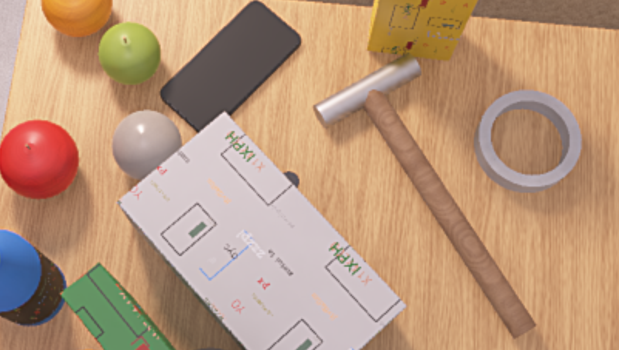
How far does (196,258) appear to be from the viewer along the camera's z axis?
0.812 m

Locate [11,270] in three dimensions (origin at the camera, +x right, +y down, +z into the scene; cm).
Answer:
(-24.0, 7.7, 74.4)

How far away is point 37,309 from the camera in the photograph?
81.9cm

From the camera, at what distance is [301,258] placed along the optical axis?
816mm

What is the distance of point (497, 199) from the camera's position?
0.928 meters

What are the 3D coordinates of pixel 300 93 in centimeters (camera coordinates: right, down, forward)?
(-1.0, -8.3, 95.0)

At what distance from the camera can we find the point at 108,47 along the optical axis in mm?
899

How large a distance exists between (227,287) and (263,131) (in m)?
0.194

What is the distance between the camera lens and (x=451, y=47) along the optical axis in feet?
3.057

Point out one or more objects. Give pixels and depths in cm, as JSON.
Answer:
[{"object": "hammer", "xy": [426, 181], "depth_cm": 90.4}]

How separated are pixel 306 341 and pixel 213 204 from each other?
145mm

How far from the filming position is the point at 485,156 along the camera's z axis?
3.000 feet

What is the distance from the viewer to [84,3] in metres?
0.903
